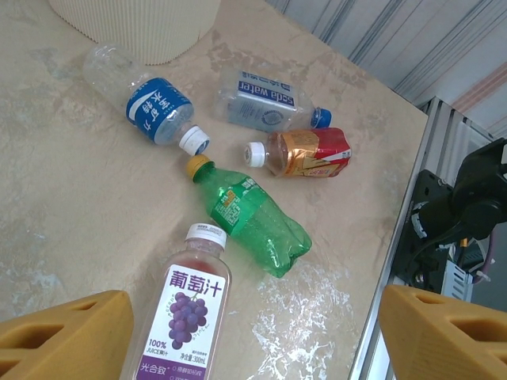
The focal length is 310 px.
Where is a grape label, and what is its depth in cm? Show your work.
Position in the image: (184, 326)
Endpoints: (153, 321), (212, 337)
Size in pixels = √((212 − 153)² + (337 − 321)²) = 61 px
Actual size ≈ 5.1 cm
Depth = focal length × actual size / size in pixels = 310 × 5.1 / 61 = 25.9 cm
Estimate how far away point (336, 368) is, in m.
0.325
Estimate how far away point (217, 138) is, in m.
0.406
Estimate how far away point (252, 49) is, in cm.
50.8
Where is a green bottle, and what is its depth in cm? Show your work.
Position in the image: (238, 205)
Endpoints: (191, 158), (295, 260)
Size in pixels = √((295 − 191)² + (260 − 158)²) = 146 px
Actual size ≈ 15.8 cm
Depth = focal length × actual size / size in pixels = 310 × 15.8 / 146 = 33.5 cm
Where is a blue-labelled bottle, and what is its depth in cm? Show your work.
Position in the image: (145, 96)
Endpoints: (92, 50), (203, 150)
Size in pixels = √((203 − 92)² + (150 − 50)²) = 149 px
Actual size ≈ 17.0 cm
Depth = focal length × actual size / size in pixels = 310 × 17.0 / 149 = 35.4 cm
